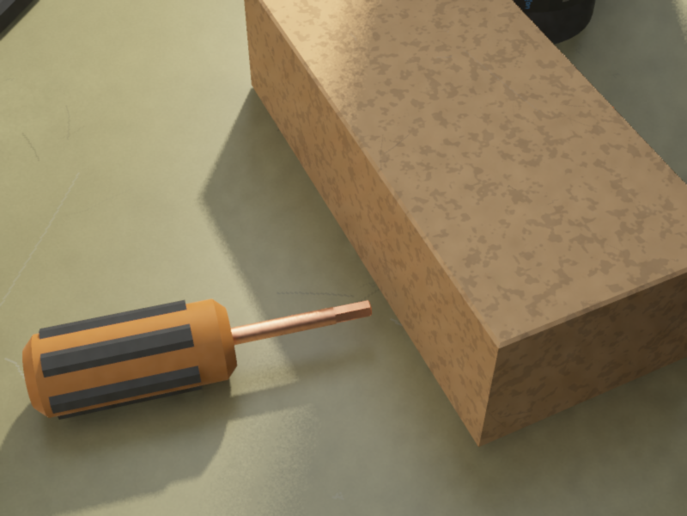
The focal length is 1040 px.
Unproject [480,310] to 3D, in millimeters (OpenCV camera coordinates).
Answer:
(31, 12, 237)

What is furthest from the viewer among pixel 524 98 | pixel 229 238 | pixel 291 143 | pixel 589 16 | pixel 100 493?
pixel 589 16

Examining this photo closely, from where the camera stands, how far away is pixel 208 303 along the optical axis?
0.268 metres

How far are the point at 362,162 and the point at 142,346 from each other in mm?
74

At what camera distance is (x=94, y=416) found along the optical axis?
271 mm

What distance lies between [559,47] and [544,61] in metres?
0.080

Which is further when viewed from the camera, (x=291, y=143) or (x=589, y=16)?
(x=589, y=16)

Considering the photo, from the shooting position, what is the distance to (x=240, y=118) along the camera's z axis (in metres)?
0.345

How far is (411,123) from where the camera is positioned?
0.277 m

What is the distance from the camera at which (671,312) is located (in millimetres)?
258

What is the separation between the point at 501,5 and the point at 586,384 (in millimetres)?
117

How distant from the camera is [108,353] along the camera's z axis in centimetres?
25.7

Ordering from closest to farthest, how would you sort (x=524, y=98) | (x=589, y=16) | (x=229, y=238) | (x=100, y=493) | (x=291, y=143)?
1. (x=100, y=493)
2. (x=524, y=98)
3. (x=229, y=238)
4. (x=291, y=143)
5. (x=589, y=16)

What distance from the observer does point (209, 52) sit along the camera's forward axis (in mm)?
367

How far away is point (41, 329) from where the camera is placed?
26.3cm

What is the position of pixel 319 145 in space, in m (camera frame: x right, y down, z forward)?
(-0.007, -0.033, 0.305)

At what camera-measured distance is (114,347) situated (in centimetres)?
25.7

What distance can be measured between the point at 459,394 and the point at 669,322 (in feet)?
0.184

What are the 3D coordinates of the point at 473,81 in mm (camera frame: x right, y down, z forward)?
(36, -49, 288)

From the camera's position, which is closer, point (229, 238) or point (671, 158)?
point (229, 238)
